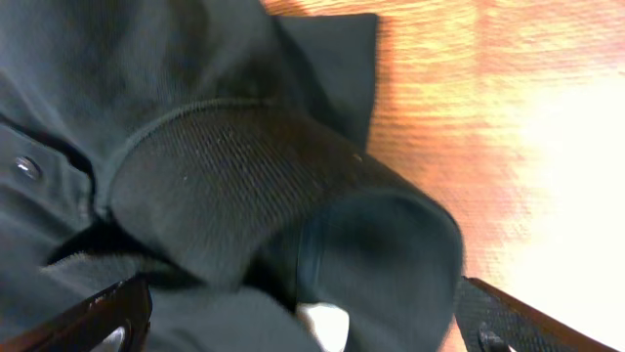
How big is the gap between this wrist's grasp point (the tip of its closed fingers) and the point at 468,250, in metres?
0.086

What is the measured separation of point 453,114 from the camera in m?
0.135

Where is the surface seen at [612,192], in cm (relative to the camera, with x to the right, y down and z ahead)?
(11.9, 0.7, 12.3)

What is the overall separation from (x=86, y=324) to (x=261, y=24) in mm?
121

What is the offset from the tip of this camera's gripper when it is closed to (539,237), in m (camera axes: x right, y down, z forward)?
(0.098, -0.009, 0.038)

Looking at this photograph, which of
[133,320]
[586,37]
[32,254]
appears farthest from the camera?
[32,254]

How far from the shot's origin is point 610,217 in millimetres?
124

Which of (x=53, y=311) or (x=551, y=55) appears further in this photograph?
(x=53, y=311)

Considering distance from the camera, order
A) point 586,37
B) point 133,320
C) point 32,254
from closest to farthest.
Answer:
1. point 133,320
2. point 586,37
3. point 32,254

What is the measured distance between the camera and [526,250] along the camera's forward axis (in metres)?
0.135

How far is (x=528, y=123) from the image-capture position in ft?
0.419

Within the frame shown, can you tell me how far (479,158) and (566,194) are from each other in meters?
0.036

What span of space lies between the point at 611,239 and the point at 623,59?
6.9 cm

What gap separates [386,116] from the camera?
0.144 m

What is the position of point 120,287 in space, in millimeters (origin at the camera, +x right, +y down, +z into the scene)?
(-48, 29, 80)

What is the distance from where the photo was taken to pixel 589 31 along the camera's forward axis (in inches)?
4.64

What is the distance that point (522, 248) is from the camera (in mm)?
135

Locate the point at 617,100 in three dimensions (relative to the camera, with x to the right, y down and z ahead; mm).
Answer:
(116, -28, 118)

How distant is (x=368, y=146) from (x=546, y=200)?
0.252 feet

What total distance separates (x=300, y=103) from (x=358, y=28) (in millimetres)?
42

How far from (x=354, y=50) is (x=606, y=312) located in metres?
0.152

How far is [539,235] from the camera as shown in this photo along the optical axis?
0.133 m

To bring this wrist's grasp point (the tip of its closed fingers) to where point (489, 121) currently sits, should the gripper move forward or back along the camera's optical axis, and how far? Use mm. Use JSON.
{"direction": "forward", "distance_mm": 37}

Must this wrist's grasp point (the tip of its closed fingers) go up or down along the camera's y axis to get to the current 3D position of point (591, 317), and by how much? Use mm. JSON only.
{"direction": "down", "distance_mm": 25}

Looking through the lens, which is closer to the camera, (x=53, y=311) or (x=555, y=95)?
(x=555, y=95)

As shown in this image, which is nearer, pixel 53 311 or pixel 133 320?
pixel 133 320

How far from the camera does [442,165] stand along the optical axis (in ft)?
0.458
